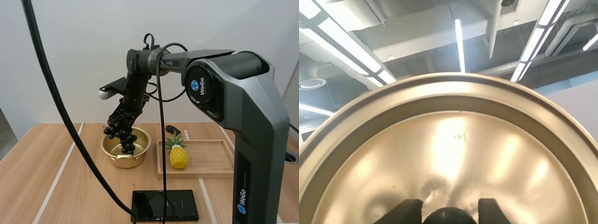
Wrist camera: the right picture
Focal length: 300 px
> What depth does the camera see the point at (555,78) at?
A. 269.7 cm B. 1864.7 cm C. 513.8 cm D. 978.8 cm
C. 513.8 cm
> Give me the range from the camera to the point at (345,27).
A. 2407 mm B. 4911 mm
A. 2407 mm
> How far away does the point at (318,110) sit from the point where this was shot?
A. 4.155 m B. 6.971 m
A. 4.155 m
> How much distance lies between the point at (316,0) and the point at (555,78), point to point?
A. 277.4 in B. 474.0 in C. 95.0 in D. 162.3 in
D. 162.3 in
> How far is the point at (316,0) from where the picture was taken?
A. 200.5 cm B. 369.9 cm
A. 200.5 cm
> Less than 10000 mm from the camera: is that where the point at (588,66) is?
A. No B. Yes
B. Yes
